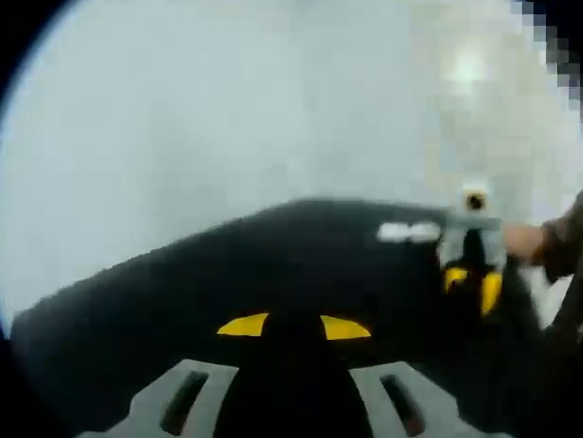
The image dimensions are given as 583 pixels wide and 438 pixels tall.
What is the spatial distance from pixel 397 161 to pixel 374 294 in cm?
58.0

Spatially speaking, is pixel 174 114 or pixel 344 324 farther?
pixel 174 114

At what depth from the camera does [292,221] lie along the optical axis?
1.542ft

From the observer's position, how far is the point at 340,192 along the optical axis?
806 millimetres

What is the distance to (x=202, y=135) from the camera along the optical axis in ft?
1.505

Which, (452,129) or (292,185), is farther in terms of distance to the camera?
(292,185)

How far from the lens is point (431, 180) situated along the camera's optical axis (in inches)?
22.07

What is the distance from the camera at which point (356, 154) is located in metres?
0.705

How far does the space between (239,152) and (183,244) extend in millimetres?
310

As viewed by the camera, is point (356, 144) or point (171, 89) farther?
point (356, 144)

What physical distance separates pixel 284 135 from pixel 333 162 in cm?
22.9

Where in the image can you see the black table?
[173,284]

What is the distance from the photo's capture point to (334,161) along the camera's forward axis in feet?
2.537

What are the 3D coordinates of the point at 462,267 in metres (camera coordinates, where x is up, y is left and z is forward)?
(-0.048, -0.174, 0.147)

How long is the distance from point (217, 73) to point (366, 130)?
0.535 m

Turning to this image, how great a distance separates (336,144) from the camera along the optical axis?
743 millimetres

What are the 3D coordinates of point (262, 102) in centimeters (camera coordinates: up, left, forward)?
(38.4, 9.7, 58.4)

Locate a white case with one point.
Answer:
(407, 232)

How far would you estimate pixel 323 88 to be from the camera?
68.1 cm
